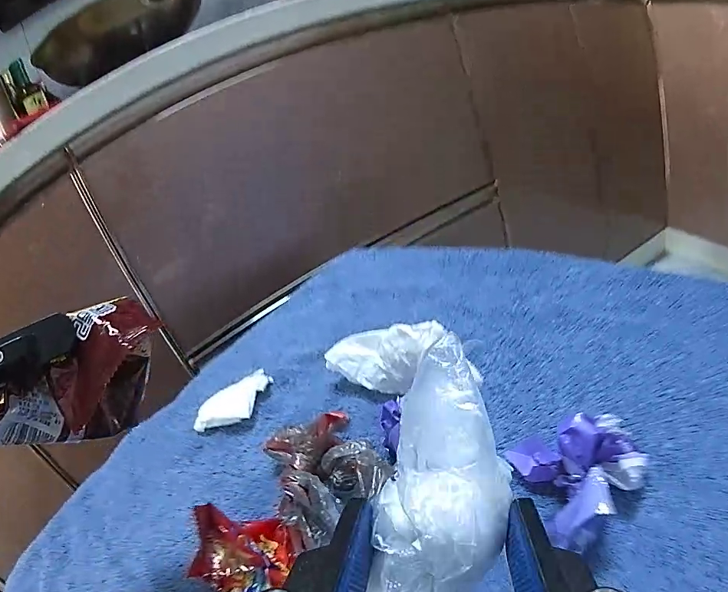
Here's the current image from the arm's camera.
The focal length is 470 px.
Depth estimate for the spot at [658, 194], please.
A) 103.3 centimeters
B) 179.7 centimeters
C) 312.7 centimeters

A)

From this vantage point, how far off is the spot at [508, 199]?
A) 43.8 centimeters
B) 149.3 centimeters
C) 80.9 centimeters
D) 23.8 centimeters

C)

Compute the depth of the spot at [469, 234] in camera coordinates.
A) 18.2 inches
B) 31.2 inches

B)

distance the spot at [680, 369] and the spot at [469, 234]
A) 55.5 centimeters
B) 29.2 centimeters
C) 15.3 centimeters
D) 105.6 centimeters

A)

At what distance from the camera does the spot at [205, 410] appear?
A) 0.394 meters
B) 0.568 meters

A)

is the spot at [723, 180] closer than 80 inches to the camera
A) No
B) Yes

B)

